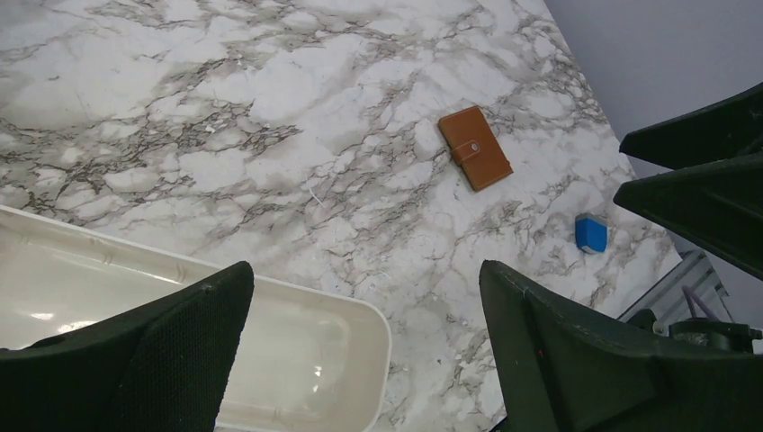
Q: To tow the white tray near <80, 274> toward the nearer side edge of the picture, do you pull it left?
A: yes
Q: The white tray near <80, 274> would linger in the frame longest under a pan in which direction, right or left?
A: left
